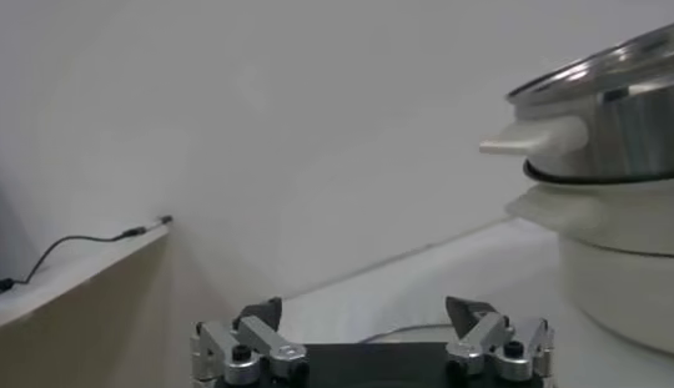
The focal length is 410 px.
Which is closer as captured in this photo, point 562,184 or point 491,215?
point 562,184

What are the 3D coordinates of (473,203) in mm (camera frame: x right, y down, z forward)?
(233, 17, 695)

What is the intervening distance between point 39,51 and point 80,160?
187 mm

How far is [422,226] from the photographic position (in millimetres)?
708

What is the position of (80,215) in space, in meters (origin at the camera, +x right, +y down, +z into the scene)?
(-0.466, 0.039, 0.745)

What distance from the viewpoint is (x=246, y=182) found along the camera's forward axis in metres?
0.713

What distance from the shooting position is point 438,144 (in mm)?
681

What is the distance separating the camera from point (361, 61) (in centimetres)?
66.5

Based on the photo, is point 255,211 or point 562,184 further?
point 255,211

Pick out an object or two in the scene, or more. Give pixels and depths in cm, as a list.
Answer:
- steamer (639, 226): 27.3 cm

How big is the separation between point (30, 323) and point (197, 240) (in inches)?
15.35

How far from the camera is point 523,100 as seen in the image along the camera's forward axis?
33.1 cm

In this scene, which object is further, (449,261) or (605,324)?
(449,261)

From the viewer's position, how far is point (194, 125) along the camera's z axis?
0.701 metres

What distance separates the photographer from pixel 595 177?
0.284 meters

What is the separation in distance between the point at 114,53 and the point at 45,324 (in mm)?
535

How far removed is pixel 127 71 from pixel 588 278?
2.359 ft

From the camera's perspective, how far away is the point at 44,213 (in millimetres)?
750
